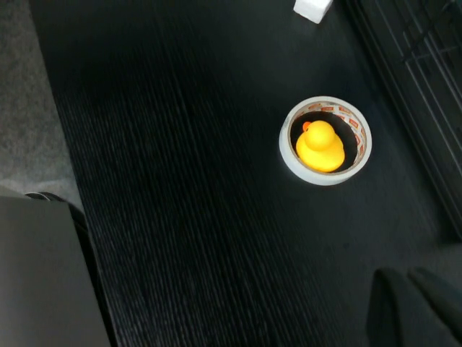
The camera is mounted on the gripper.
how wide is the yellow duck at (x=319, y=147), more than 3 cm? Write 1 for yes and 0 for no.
1
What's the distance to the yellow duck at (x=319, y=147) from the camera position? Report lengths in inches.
~17.2 in
